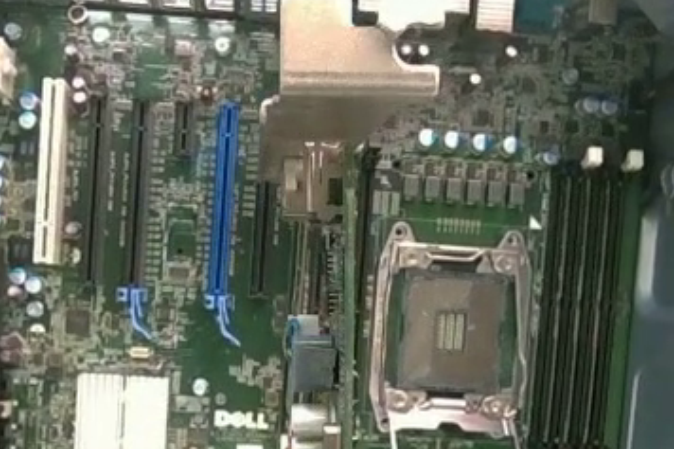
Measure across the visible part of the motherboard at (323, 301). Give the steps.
True size ~ 30.1 cm
Edges: (11, 279), (626, 323)
Apparent size = sqrt((626 - 11)**2 + (323 - 279)**2) = 617 px
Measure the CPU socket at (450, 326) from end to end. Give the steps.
True size ~ 8.6 cm
Edges: (444, 425), (455, 247)
Apparent size = sqrt((455 - 444)**2 + (425 - 247)**2) = 178 px
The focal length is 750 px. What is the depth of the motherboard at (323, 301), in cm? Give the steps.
Depth = focal length * true size / apparent size = 750 * 30.1 / 617 = 36.6 cm
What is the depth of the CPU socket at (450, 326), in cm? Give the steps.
Depth = focal length * true size / apparent size = 750 * 8.6 / 178 = 36.2 cm
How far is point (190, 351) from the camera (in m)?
0.36
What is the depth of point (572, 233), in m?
0.36
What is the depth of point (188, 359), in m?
0.36
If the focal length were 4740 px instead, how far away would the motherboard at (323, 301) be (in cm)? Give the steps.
Depth = focal length * true size / apparent size = 4740 * 30.1 / 617 = 231.2 cm
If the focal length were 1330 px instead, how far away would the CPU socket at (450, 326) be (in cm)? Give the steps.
Depth = focal length * true size / apparent size = 1330 * 8.6 / 178 = 64.3 cm
